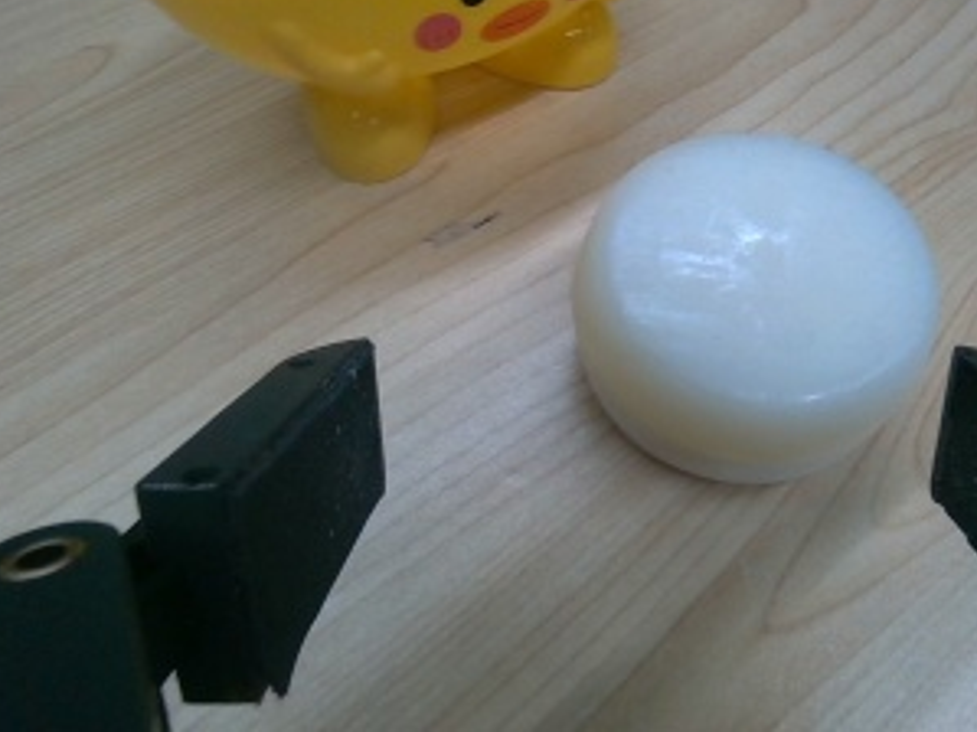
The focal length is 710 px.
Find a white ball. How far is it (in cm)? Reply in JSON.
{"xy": [759, 282], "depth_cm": 12.2}
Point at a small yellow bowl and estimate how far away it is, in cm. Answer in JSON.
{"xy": [354, 21], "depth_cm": 13.3}
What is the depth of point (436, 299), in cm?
15.9
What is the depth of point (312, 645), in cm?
12.3
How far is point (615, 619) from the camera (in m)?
0.128
